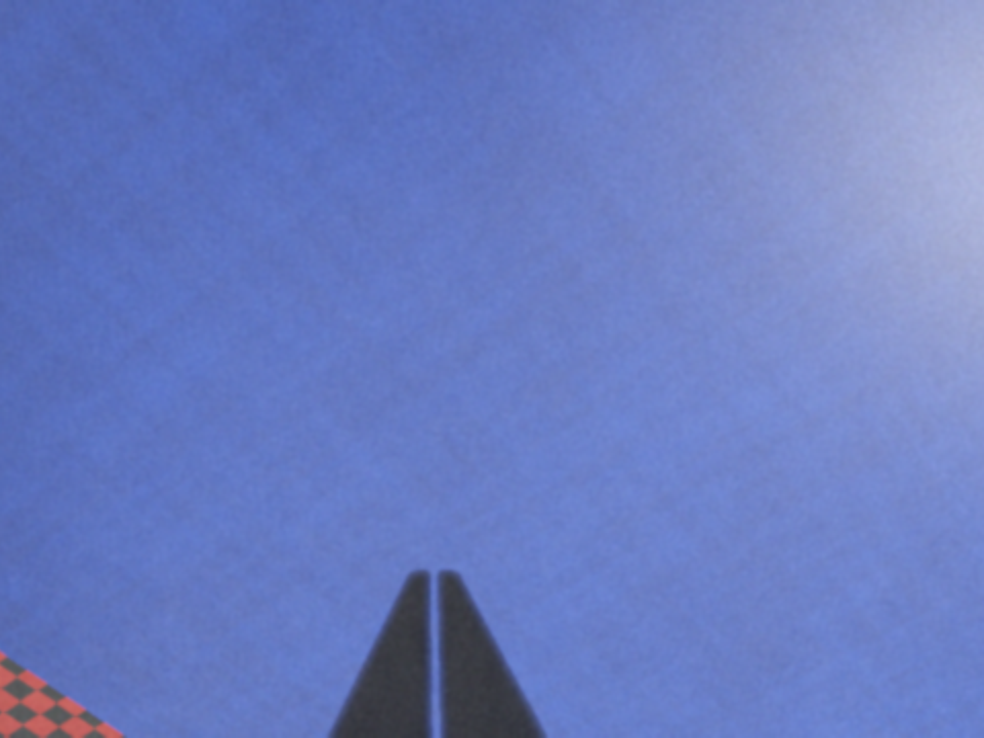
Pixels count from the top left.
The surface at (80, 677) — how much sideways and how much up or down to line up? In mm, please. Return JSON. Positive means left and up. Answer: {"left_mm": 92, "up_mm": -142}
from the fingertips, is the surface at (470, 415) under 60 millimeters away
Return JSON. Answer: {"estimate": false}
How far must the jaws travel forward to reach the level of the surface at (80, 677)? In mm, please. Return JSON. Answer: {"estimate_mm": 116}
